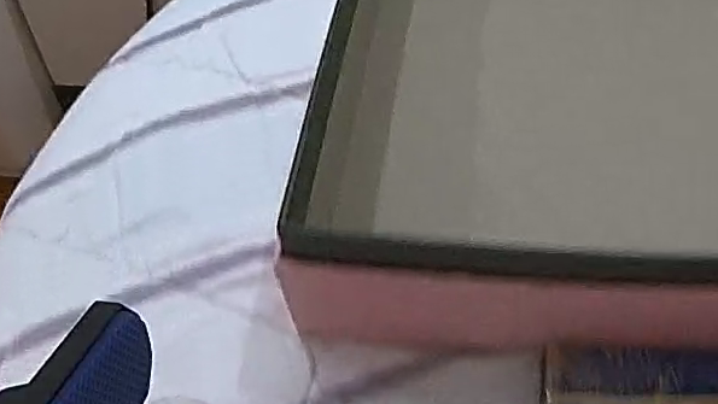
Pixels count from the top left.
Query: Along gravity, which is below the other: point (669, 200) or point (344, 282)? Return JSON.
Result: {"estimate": "point (669, 200)"}
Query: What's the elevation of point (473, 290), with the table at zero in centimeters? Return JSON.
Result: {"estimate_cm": 4.0}
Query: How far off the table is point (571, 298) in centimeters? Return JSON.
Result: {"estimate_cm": 4.0}
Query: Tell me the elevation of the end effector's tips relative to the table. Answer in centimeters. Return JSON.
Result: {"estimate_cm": 9.9}
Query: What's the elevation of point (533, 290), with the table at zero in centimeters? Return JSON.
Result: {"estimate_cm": 4.3}
